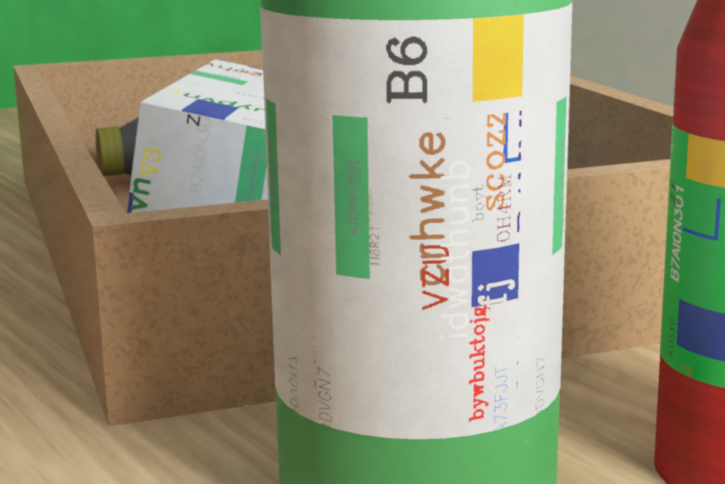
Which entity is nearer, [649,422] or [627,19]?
[649,422]

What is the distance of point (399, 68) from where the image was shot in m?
0.319

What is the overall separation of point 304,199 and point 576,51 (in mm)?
685

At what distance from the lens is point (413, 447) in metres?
0.349

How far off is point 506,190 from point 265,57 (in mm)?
77

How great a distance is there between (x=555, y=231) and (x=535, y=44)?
0.184 feet

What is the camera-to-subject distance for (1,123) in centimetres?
100.6

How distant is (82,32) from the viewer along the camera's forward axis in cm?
109.3

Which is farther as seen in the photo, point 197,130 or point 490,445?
point 197,130

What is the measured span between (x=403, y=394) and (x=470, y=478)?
0.033 meters

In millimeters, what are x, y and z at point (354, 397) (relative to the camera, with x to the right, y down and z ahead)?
(-2, 43, 350)

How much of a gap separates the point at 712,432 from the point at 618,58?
1.986 ft

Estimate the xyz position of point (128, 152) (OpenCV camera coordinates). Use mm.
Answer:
(-143, -55, 767)

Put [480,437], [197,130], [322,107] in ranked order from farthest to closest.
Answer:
[197,130], [480,437], [322,107]

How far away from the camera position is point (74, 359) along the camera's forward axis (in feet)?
1.697

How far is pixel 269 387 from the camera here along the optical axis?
1.544 feet

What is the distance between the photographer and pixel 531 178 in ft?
1.113

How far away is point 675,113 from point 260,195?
0.249 metres

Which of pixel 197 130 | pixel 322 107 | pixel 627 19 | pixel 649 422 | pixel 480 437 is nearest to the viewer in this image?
pixel 322 107

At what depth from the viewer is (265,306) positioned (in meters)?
0.461

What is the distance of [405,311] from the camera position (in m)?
0.338

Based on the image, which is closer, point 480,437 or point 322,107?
point 322,107

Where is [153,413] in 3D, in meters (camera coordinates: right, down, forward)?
(-0.076, 0.062, 0.458)
